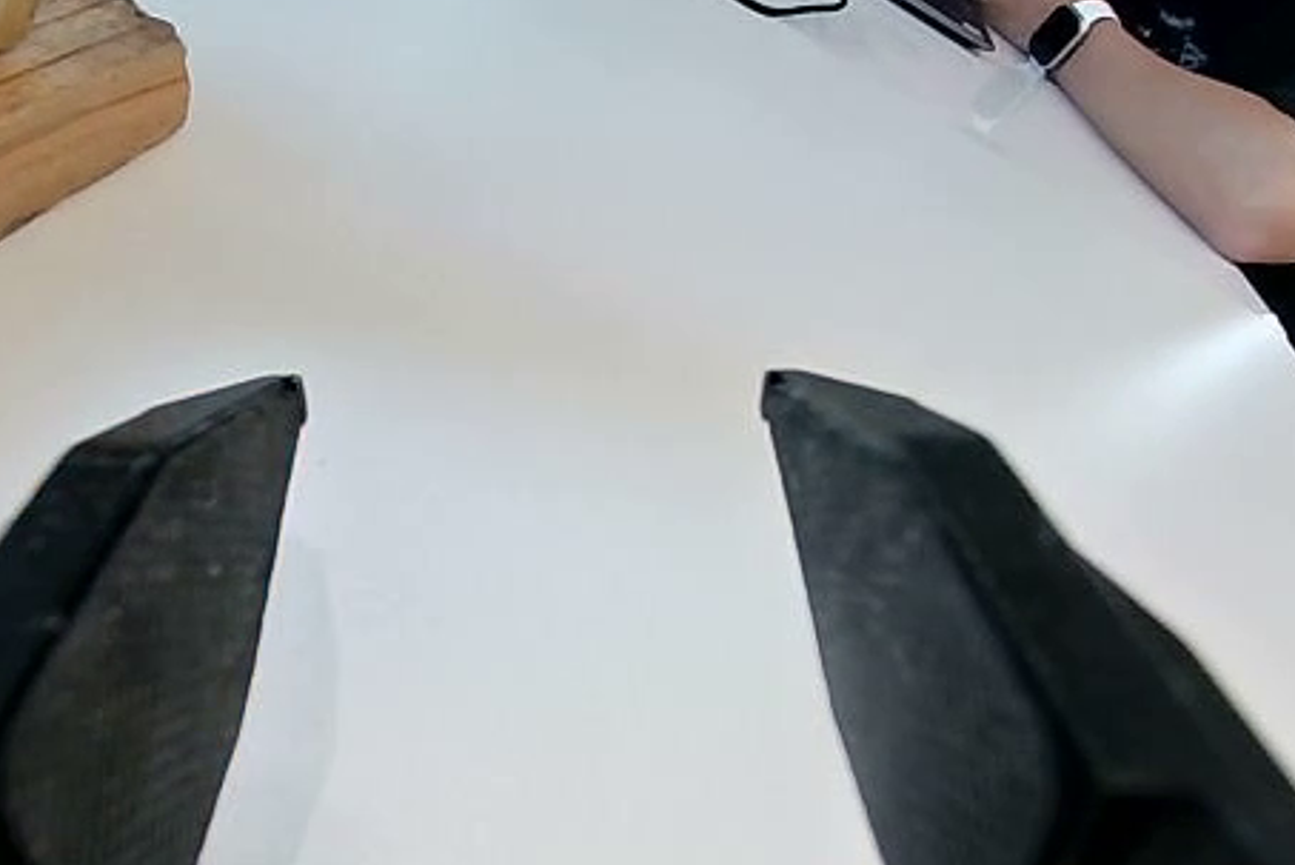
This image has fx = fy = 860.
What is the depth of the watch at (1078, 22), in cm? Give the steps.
Physical size ≈ 6.1 cm
Endpoints: (1035, 58), (1105, 0)
Apparent size = √((1105 - 1035)² + (58 - 0)²) = 91 px
Distance = focal length × physical size / apparent size = 860 × 6.1 / 91 = 57.6 cm
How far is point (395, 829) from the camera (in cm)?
11.3
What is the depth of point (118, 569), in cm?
6.2
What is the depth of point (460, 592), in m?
0.141
